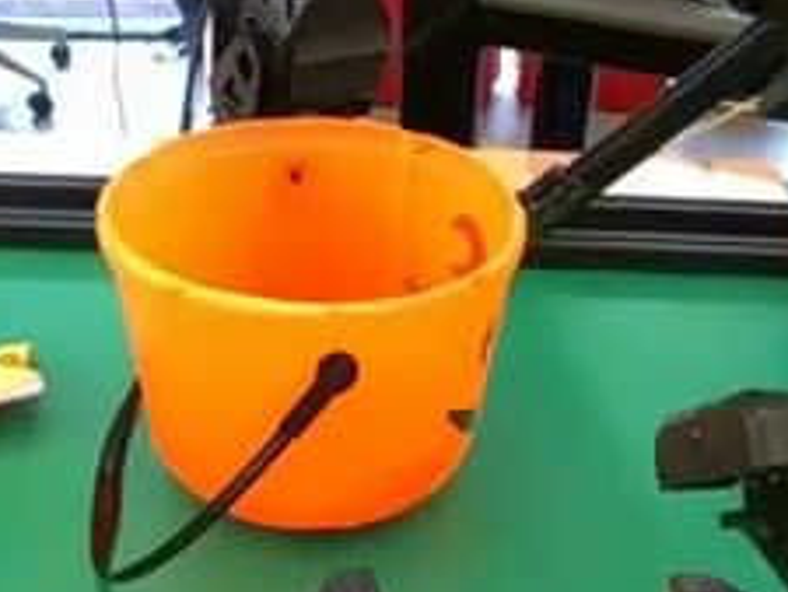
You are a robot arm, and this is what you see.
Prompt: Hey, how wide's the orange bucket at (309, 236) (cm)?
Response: About 15 cm across.

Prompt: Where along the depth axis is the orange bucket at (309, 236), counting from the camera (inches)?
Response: 23 in, roughly.

